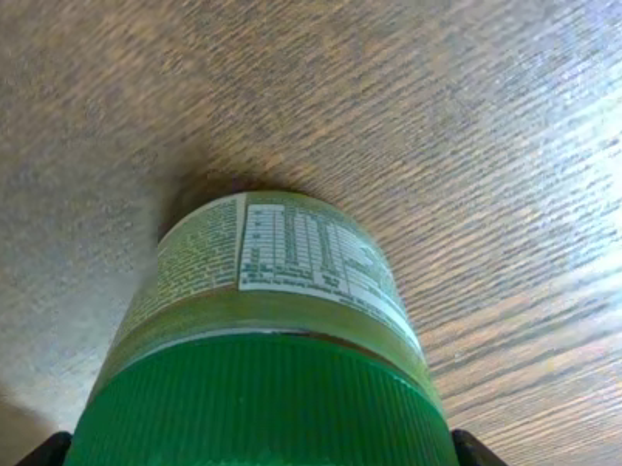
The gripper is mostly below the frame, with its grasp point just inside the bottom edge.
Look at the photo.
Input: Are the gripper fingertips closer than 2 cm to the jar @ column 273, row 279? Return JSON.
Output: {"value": false}
